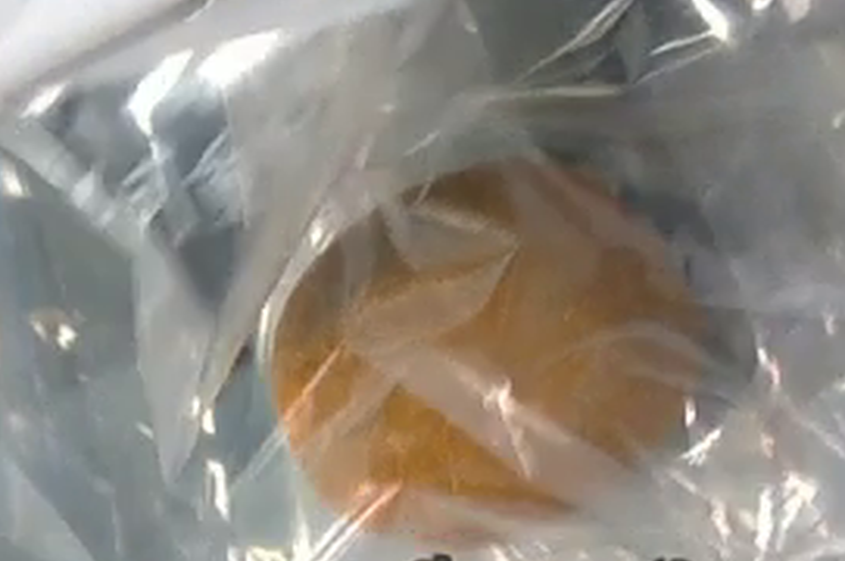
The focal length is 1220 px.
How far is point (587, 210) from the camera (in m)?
0.189
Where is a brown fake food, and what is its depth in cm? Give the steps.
Pixel: (491, 341)
Edge pixels: (301, 458), (669, 255)
Apparent size = sqrt((669 - 301)^2 + (458 - 255)^2) = 420 px
Real size: about 6.7 cm
Distance = focal length * real size / apparent size = 1220 * 6.7 / 420 = 19.5 cm
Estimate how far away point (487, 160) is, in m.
0.186
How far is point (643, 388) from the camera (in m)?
0.191
